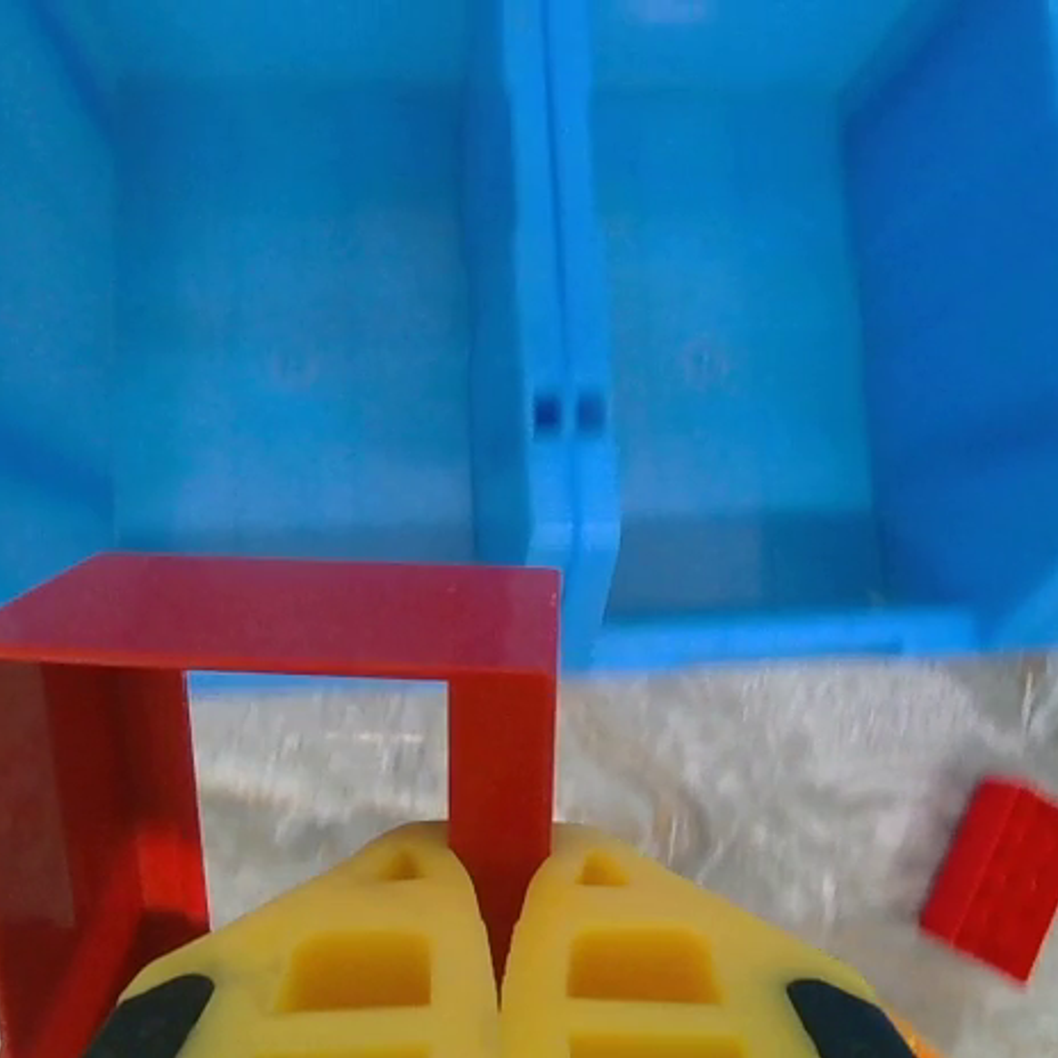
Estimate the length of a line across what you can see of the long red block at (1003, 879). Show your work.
True span: about 6.0 cm
Edges: (971, 953), (1041, 795)
Apparent span = sqrt((1041 - 971)^2 + (953 - 795)^2) = 173 px
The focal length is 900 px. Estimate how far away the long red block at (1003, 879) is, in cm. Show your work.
Depth = focal length * true span / apparent span = 900 * 6.0 / 173 = 31.2 cm
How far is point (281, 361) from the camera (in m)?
0.319
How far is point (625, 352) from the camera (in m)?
0.333
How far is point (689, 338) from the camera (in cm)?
33.6
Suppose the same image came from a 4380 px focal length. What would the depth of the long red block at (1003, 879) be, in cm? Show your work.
Depth = focal length * true span / apparent span = 4380 * 6.0 / 173 = 151.9 cm
